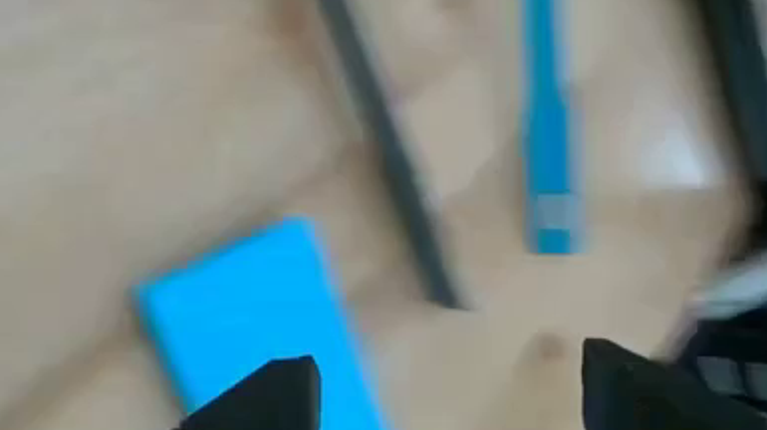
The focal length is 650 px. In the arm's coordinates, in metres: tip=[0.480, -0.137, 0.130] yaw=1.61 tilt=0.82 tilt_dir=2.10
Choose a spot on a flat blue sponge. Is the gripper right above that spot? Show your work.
Flat blue sponge: pixel (248, 313)
Spot straight below the gripper: (157, 318)
Offset right in the image ≈ 0.029 m
Offset up in the image ≈ 0.000 m
Image right, in the arm's axes = (cos(yaw), sin(yaw)) = (cos(1.61), sin(1.61)) = (-0.039, 0.999)
Image up, in the arm's axes = (-sin(yaw), cos(yaw)) = (-0.999, -0.039)
Move = offset right × image right + offset up × image up = 0.029 × (-0.039, 0.999) + 0.000 × (-0.999, -0.039) = (-0.001, 0.029) m
New position = tip + move = (0.480, -0.137) + (-0.001, 0.029) = (0.479, -0.108) m
Distance to move = √((-0.001)² + 0.029²) = 0.029 m
Lined up (within 0.02 m)? 0.029 ≥ 0.02, so no
